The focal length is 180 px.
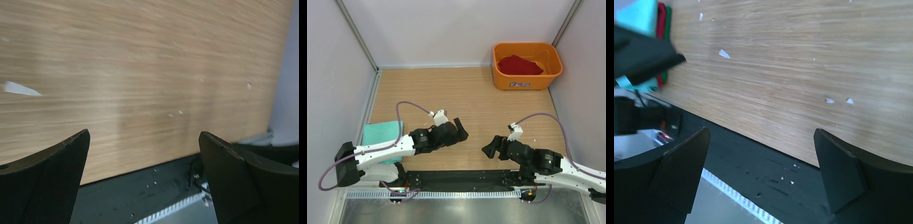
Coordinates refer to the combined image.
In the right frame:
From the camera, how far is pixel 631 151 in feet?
2.159

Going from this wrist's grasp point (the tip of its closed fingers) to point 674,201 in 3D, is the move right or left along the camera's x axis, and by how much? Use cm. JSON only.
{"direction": "left", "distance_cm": 4.4}

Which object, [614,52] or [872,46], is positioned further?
[872,46]

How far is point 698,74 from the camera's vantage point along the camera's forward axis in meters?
0.416

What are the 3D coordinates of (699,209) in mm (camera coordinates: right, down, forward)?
(-146, 223, 411)

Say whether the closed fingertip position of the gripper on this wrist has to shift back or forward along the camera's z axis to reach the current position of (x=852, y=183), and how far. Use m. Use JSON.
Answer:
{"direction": "back", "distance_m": 0.061}

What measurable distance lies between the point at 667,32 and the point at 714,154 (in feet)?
1.170

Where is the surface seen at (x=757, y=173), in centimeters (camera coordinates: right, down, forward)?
(-1.1, 10.7, 31.5)

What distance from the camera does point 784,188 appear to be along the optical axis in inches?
11.21

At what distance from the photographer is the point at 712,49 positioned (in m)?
0.385

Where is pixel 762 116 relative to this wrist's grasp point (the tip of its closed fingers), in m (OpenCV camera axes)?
(0.000, -0.010, 0.162)

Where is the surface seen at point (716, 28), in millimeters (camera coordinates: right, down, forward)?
(-99, -173, 377)

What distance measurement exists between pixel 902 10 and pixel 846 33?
0.188 feet

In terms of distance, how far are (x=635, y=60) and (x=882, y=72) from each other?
255mm

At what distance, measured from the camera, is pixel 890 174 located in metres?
0.062

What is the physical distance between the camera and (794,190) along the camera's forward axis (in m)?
0.275

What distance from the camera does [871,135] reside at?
0.217m

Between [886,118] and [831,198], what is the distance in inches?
5.65

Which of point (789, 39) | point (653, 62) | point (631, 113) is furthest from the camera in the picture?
point (631, 113)

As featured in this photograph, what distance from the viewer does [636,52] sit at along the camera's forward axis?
159mm

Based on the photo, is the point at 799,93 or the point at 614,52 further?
the point at 799,93

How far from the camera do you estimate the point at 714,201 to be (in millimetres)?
381

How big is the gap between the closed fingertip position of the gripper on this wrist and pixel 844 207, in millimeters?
77

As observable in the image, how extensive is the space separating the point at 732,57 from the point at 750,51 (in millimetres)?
45

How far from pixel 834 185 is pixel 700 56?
0.391m

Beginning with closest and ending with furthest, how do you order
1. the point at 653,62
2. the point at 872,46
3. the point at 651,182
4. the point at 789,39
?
1. the point at 651,182
2. the point at 872,46
3. the point at 653,62
4. the point at 789,39
